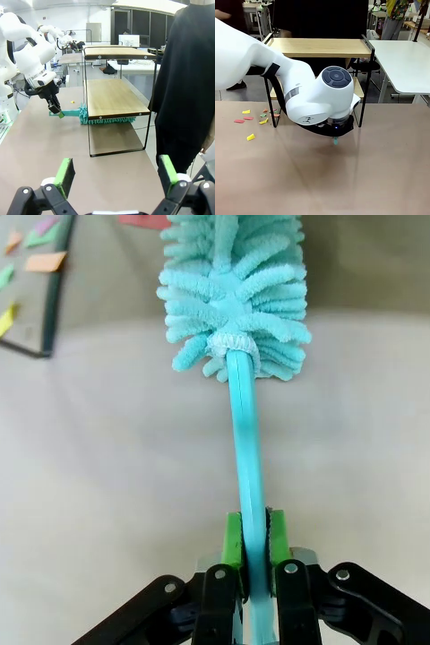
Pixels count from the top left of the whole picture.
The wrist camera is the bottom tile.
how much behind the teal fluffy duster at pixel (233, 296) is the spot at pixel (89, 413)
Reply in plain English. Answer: Estimated 77 millimetres.
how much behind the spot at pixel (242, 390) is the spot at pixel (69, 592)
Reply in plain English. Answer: Estimated 84 millimetres.
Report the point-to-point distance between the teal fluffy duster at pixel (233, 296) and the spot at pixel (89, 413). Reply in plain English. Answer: 134 millimetres or so.
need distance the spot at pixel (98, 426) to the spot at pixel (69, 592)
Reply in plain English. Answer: Approximately 135 millimetres.
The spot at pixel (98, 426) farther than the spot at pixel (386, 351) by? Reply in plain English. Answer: Around 31 millimetres deeper.
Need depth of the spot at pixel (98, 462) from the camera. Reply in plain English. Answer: About 216 millimetres.
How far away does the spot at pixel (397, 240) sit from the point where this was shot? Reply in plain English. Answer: 187 millimetres.
